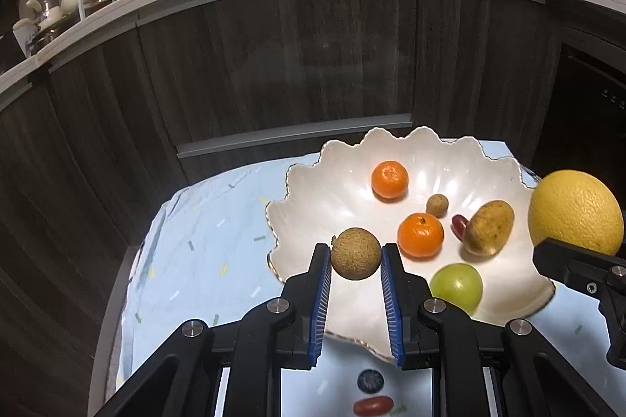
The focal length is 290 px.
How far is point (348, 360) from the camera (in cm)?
20.7
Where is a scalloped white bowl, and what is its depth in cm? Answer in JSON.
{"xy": [329, 198], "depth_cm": 32.8}
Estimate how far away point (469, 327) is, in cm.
6.7
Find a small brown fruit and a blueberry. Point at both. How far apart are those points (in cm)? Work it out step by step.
Small brown fruit: at (354, 250), depth ≈ 11.2 cm
Blueberry: at (370, 380), depth ≈ 18.4 cm
Offset in the image plane ≈ 13.0 cm
Depth offset = 18.4 - 11.2 = 7.2 cm
Total distance = √(offset in the image plane² + depth offset²) = √(13.0² + 7.2²) = 14.9 cm
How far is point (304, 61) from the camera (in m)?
0.539
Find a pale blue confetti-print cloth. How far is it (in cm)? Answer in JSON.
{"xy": [200, 263], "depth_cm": 28.1}
